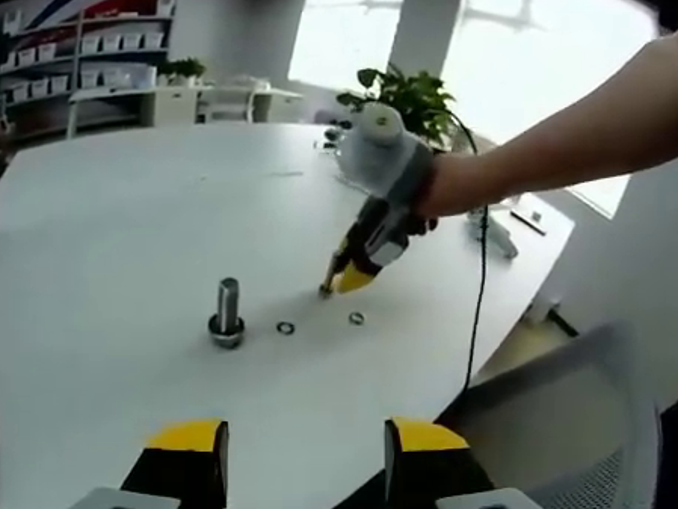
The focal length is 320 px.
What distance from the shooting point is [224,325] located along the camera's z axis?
0.272 metres

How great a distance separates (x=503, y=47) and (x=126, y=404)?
3.084 metres

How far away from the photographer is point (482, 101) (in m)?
2.333

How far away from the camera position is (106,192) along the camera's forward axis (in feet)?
1.561

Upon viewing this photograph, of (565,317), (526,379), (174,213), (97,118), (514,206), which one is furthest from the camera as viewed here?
(97,118)

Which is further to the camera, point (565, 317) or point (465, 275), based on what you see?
point (565, 317)

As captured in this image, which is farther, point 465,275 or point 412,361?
point 465,275

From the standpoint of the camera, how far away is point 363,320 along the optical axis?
367 millimetres

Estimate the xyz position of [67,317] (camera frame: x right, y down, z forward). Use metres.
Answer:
(-0.283, 0.061, 0.241)

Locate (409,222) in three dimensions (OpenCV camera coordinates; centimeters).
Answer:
(6.8, -3.1, 30.1)

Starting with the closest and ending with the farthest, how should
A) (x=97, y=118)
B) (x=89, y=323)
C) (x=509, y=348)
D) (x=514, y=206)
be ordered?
(x=89, y=323) → (x=514, y=206) → (x=509, y=348) → (x=97, y=118)

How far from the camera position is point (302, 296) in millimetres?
375

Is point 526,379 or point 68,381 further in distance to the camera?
point 526,379

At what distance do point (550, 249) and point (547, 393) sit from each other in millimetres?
719

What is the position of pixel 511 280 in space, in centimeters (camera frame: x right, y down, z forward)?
(35.1, 4.5, 58.1)

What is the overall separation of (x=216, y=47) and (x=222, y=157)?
5.039m

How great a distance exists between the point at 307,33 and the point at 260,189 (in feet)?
13.549

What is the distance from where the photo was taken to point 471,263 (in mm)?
584

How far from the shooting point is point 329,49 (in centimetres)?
340.9

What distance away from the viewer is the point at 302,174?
75.8cm

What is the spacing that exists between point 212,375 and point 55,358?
0.162 metres

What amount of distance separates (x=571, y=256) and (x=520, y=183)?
91.91 inches

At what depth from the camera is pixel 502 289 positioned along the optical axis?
53.4cm
